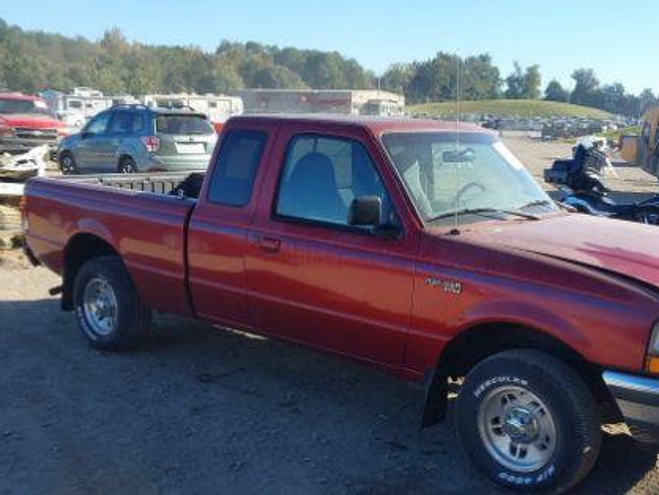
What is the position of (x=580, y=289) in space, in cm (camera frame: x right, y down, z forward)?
(118, 19, 357)

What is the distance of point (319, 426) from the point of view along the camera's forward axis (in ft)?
15.8

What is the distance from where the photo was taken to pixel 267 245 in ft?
16.1

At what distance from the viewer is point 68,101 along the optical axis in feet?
130

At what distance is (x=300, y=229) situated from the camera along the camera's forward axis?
15.6 ft

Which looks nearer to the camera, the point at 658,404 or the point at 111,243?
the point at 658,404

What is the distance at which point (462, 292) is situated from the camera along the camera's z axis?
13.0ft

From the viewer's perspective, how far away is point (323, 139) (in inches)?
190

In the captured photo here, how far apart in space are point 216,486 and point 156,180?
3.95 metres

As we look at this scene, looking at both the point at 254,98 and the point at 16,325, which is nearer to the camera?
the point at 16,325

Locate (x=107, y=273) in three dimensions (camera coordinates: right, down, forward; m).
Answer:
(-1.69, 0.21, 6.16)

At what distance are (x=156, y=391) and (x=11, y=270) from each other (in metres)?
4.89

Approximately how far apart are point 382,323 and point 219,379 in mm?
1821

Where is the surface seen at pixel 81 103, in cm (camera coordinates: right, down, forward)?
(-1217, -707, 4009)

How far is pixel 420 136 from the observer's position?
15.7 ft

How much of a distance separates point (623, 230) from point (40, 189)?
4780 millimetres

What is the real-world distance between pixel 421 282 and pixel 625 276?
1060mm

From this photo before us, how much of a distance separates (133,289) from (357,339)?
2295mm

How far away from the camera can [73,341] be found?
6706 mm

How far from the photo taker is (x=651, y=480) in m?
3.98

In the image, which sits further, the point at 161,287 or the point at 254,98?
the point at 254,98

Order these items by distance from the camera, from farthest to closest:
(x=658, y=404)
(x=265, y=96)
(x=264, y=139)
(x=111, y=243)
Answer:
(x=265, y=96) > (x=111, y=243) > (x=264, y=139) > (x=658, y=404)

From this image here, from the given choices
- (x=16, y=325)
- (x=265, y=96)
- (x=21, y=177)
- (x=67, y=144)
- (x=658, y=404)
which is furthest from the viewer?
(x=265, y=96)
